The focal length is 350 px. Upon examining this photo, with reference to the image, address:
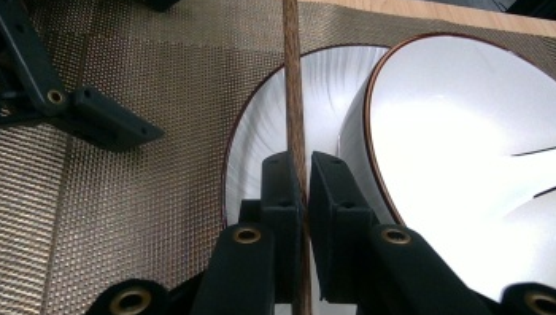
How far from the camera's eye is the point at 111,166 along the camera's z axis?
0.156m

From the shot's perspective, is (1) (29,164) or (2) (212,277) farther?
(1) (29,164)

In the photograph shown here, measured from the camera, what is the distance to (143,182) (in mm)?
157

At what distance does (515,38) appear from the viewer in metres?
0.292

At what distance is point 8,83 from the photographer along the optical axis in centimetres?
11.1

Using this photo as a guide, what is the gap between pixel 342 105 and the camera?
196mm

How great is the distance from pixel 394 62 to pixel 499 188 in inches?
2.67

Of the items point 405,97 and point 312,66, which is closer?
point 405,97

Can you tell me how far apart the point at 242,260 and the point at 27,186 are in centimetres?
12.7

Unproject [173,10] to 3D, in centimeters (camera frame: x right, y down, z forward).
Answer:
(-6.3, -8.9, 20.9)

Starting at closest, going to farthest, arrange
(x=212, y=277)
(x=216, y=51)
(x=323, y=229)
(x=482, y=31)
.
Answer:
(x=212, y=277), (x=323, y=229), (x=216, y=51), (x=482, y=31)

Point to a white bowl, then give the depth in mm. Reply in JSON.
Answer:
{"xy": [469, 150], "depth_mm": 147}

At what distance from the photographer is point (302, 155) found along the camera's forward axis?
109mm

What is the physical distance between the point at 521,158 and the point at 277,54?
0.138 meters

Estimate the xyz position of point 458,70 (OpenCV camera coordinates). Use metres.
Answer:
(0.073, -0.035, 0.143)

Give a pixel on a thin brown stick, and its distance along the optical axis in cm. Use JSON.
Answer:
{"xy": [293, 78], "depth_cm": 12.2}

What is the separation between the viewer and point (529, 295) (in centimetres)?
5.8

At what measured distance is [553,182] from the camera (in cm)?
13.7
